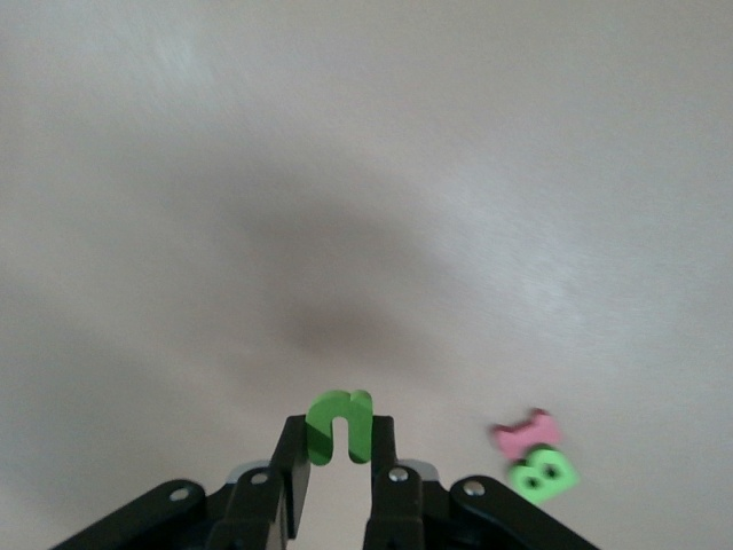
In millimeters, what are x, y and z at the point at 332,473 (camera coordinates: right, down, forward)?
(-21, 115, 259)

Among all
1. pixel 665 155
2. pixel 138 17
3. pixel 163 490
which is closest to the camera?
pixel 163 490

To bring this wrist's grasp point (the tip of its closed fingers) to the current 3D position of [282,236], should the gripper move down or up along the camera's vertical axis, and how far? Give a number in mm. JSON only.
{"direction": "up", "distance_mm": 82}

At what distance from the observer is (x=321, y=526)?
262 millimetres

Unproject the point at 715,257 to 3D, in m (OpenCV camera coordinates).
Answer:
(0.179, -0.010, 0.227)

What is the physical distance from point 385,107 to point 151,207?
0.476 feet

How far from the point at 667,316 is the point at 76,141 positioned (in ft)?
1.130

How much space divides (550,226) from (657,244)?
0.056 m

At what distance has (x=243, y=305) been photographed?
0.836 feet

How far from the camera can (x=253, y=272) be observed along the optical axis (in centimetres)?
25.2

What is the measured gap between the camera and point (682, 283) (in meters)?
0.230

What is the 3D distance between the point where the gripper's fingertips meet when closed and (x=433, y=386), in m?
0.097

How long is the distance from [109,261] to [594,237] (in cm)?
27.5

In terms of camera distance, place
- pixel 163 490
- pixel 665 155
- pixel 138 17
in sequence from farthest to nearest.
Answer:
pixel 138 17
pixel 665 155
pixel 163 490

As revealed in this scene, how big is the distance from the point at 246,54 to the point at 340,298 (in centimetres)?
14.4

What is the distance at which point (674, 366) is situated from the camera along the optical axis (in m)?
0.234

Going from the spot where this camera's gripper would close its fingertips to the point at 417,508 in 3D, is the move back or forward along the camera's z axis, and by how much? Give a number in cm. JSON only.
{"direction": "back", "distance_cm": 6.3}

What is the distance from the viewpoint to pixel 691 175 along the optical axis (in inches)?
8.83

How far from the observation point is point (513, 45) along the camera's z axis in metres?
0.227

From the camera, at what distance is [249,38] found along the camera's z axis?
0.241 metres

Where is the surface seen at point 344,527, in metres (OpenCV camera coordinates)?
(-0.015, 0.149, 0.261)

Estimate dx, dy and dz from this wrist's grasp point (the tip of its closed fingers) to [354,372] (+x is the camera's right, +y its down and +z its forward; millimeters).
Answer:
(3, -5, 88)

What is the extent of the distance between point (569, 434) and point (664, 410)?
0.051 meters

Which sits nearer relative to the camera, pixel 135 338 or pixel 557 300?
pixel 557 300

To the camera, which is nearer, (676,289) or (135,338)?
(676,289)

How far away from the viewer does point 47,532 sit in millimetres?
282
